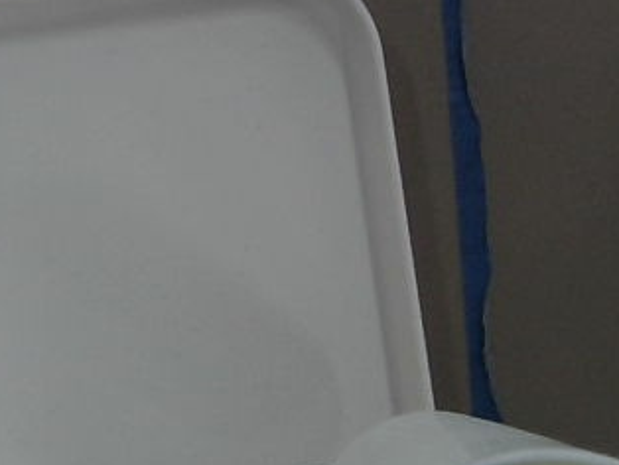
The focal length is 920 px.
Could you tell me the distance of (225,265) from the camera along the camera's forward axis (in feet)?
0.962

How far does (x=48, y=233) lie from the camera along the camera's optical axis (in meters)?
0.288

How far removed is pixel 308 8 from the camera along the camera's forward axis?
295mm

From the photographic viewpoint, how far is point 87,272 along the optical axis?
0.289 metres

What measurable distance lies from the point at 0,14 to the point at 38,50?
16 mm

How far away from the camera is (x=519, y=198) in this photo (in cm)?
30.5

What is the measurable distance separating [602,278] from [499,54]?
81 mm

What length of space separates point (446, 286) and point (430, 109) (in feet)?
0.191

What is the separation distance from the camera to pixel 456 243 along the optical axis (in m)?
0.302

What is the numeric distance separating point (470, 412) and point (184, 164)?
0.400ft

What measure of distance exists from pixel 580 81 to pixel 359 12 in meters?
0.078

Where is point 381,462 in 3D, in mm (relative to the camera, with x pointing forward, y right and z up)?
(220, 17, -54)

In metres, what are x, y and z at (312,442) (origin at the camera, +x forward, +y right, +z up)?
(0.294, 0.001, -0.066)

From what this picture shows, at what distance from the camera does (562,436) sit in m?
0.304

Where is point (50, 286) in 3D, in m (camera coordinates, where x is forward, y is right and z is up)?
(0.288, -0.082, -0.017)

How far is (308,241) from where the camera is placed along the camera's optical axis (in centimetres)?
29.5

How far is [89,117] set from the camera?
290 millimetres
